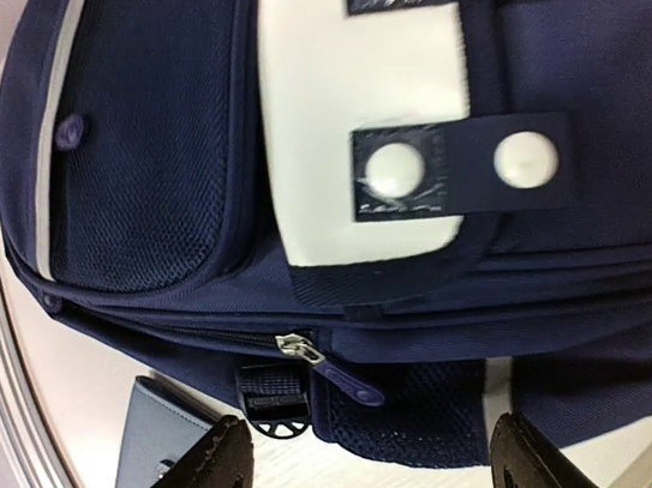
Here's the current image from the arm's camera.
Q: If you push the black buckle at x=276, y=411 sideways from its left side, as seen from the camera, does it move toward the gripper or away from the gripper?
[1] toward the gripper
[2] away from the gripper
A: 1
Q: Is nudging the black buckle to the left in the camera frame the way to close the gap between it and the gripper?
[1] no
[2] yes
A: 1
